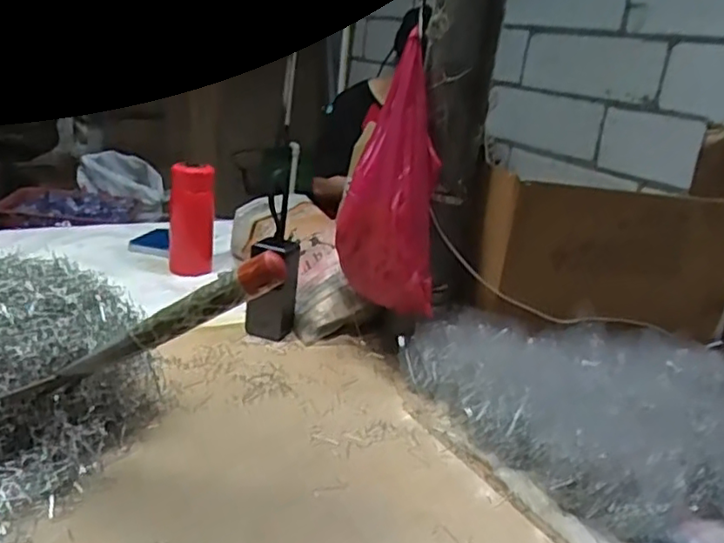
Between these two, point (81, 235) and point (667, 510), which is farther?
point (81, 235)

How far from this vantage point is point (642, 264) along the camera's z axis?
86.7cm

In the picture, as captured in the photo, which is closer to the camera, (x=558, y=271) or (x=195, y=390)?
(x=195, y=390)

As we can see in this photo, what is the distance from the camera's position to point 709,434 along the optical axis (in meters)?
0.651

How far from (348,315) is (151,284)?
30.4 centimetres

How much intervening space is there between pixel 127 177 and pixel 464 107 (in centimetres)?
195.9

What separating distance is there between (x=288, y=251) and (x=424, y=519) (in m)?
0.394

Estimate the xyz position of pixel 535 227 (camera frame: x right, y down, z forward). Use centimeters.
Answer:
(22.0, -5.6, 81.2)

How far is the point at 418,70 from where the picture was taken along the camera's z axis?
74.2cm

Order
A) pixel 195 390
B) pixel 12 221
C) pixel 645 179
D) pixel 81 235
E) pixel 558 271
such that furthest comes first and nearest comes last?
1. pixel 12 221
2. pixel 645 179
3. pixel 81 235
4. pixel 558 271
5. pixel 195 390

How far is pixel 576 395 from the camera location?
68.6 cm

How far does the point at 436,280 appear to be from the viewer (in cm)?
85.2

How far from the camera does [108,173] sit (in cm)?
240.6

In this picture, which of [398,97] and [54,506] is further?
[398,97]

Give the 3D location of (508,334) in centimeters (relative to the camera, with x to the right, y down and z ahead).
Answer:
(18.0, 7.7, 78.9)

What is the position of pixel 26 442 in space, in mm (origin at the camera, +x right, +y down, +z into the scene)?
(-281, 143, 539)

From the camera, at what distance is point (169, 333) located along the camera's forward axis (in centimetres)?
49.5

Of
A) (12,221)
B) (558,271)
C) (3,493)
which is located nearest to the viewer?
(3,493)

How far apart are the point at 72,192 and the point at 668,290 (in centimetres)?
214.8

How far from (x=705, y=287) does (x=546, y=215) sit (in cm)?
29.1

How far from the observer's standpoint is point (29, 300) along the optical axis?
1.826 feet

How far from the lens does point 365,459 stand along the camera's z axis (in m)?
0.631

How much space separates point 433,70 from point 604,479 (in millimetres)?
483
